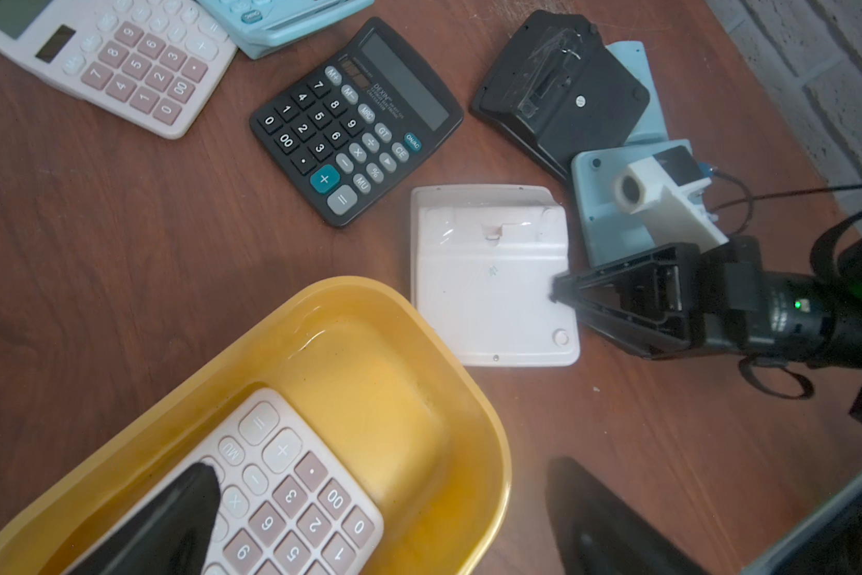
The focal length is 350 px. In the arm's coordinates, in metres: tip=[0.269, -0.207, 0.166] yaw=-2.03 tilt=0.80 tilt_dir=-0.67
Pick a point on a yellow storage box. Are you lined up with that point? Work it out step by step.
Yellow storage box: pixel (380, 383)
Spot straight below the gripper: (336, 423)
Error right in the picture ≈ 0.031 m
Error up in the picture ≈ 0.024 m
Picture right, in the arm's axes = (cos(yaw), sin(yaw)) = (cos(-2.03), sin(-2.03)) = (-0.443, -0.896)
Picture up, in the arm's axes = (-sin(yaw), cos(yaw)) = (0.896, -0.443)
Move = error right × picture right + error up × picture up = 0.031 × (-0.443, -0.896) + 0.024 × (0.896, -0.443) = (0.008, -0.038) m
Goal = tip + move = (0.269, -0.207) + (0.008, -0.038) = (0.277, -0.245) m
Distance to move = √(0.008² + (-0.038)²) = 0.039 m
Lined up (within 0.02 m)? 0.039 ≥ 0.02, so no
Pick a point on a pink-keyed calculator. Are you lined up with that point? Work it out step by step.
Pink-keyed calculator: pixel (293, 496)
Spot straight below the gripper: (336, 423)
Error right in the picture ≈ -0.026 m
Error up in the picture ≈ -0.036 m
Picture right, in the arm's axes = (cos(yaw), sin(yaw)) = (cos(-2.03), sin(-2.03)) = (-0.443, -0.896)
Picture up, in the arm's axes = (-sin(yaw), cos(yaw)) = (0.896, -0.443)
Move = error right × picture right + error up × picture up = -0.026 × (-0.443, -0.896) + (-0.036) × (0.896, -0.443) = (-0.021, 0.039) m
Goal = tip + move = (0.269, -0.207) + (-0.021, 0.039) = (0.248, -0.168) m
Distance to move = √((-0.021)² + 0.039²) = 0.044 m
Lined up (within 0.02 m)? 0.044 ≥ 0.02, so no
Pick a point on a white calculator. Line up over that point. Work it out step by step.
White calculator: pixel (488, 287)
Spot straight below the gripper: (336, 423)
Error right in the picture ≈ 0.107 m
Error up in the picture ≈ 0.089 m
Picture right, in the arm's axes = (cos(yaw), sin(yaw)) = (cos(-2.03), sin(-2.03)) = (-0.443, -0.896)
Picture up, in the arm's axes = (-sin(yaw), cos(yaw)) = (0.896, -0.443)
Move = error right × picture right + error up × picture up = 0.107 × (-0.443, -0.896) + 0.089 × (0.896, -0.443) = (0.032, -0.135) m
Goal = tip + move = (0.269, -0.207) + (0.032, -0.135) = (0.301, -0.342) m
Distance to move = √(0.032² + (-0.135)²) = 0.139 m
Lined up to begin with (within 0.02 m)? 0.139 ≥ 0.02, so no
